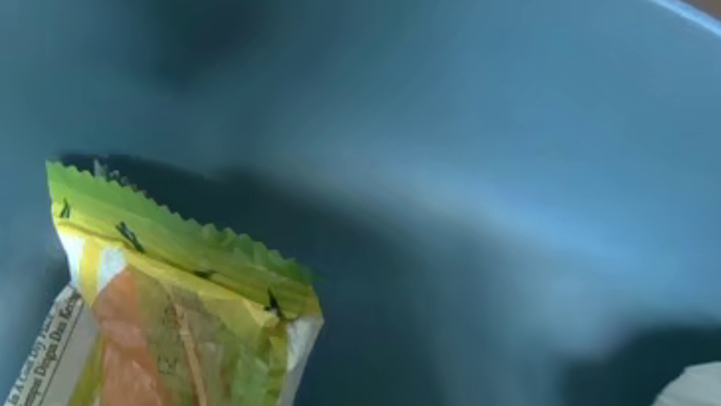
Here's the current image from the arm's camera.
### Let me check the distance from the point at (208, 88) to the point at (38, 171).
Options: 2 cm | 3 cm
3 cm

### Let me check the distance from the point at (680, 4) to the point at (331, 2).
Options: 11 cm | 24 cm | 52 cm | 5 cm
5 cm

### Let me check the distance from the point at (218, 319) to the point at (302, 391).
3 cm

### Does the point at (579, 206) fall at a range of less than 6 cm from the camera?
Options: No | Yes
No

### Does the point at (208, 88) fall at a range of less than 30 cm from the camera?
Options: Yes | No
Yes

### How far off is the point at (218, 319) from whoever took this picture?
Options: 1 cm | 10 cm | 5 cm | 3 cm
10 cm

